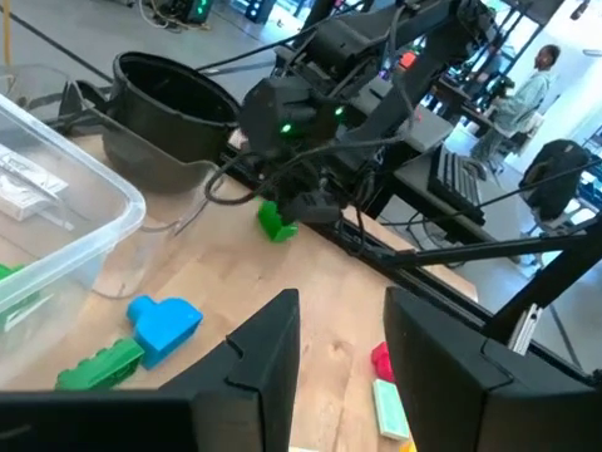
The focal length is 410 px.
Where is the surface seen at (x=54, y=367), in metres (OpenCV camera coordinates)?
(-0.196, 0.113, 0.320)

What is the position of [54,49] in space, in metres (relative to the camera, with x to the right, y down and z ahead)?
(-1.543, -1.104, 2.533)

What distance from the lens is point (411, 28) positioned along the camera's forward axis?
0.469m

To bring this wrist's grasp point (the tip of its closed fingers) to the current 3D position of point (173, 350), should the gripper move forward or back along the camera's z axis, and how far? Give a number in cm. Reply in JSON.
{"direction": "forward", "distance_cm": 26.9}

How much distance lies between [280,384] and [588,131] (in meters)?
5.258

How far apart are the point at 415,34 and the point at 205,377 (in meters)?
0.506

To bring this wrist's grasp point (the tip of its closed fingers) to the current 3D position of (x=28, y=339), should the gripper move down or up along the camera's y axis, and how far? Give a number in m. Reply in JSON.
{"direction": "down", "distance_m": 0.058}

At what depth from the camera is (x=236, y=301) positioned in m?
0.476

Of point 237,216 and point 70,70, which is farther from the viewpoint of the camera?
point 70,70

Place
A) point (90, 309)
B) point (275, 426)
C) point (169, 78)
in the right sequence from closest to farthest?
point (275, 426), point (90, 309), point (169, 78)

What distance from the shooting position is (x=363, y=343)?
1.740 ft

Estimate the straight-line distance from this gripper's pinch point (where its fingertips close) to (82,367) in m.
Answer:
0.274

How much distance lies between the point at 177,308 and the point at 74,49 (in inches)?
115.08

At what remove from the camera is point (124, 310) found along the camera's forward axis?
1.288 feet

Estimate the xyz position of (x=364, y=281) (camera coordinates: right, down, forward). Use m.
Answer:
(0.101, 0.089, 0.646)

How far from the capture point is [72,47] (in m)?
2.666

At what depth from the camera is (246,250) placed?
563 mm

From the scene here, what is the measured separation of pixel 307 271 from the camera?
0.594 meters

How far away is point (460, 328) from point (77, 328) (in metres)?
0.365

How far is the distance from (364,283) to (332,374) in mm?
208

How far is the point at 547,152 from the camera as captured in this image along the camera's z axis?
344.2cm

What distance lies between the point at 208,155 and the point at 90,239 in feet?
0.942

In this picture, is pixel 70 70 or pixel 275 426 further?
pixel 70 70

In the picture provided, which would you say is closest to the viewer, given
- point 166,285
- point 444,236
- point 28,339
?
point 28,339

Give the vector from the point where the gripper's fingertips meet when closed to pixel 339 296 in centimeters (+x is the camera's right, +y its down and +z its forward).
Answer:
(4.5, 8.2, 47.4)

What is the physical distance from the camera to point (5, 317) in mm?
226

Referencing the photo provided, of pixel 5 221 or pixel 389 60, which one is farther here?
pixel 389 60
